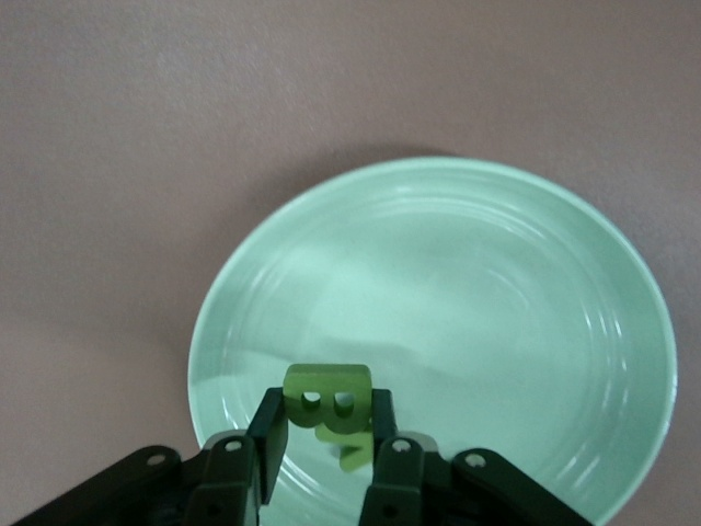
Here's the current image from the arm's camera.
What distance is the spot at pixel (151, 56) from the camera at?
0.169m
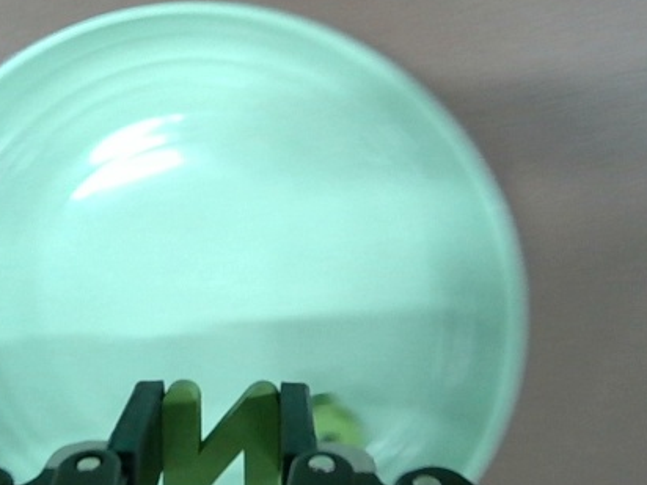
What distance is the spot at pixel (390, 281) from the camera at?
0.212m
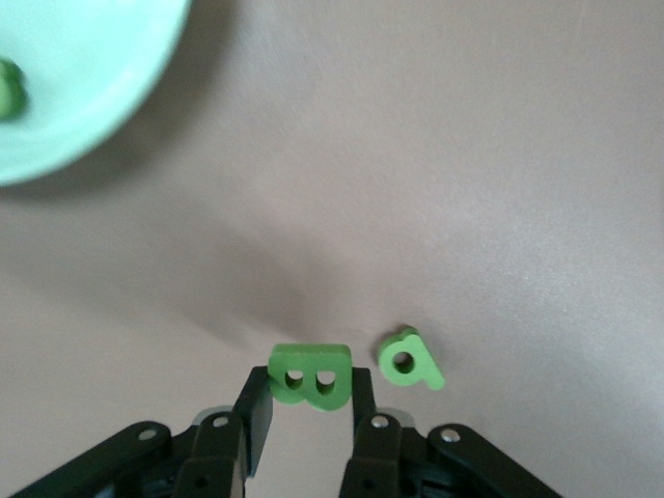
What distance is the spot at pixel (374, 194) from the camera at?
0.180m
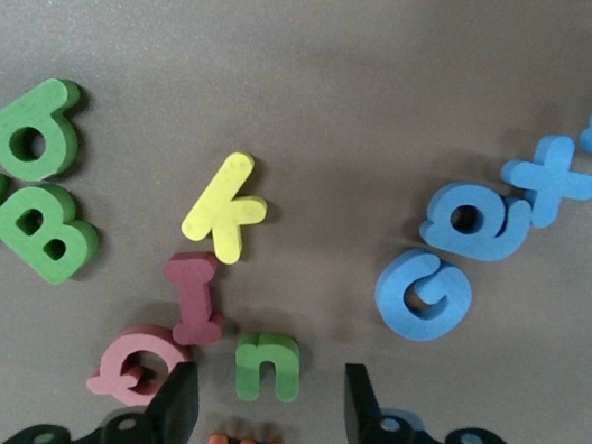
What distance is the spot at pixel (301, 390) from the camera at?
0.168m
